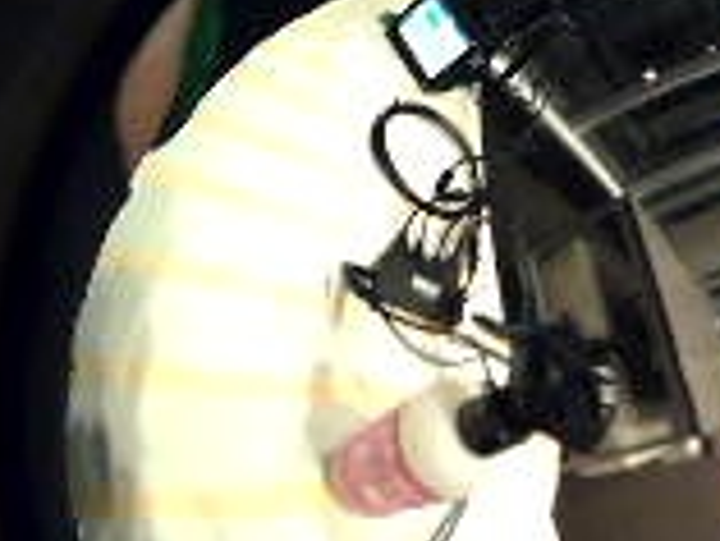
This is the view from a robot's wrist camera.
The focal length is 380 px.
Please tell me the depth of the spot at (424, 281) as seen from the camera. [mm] 335 millimetres
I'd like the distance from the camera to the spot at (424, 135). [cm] 44.7 centimetres
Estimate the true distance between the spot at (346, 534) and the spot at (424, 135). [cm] 40.0 centimetres
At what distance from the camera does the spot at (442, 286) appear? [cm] 34.3 centimetres
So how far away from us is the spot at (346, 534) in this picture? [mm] 223 millimetres
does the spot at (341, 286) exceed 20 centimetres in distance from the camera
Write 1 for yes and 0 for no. 1
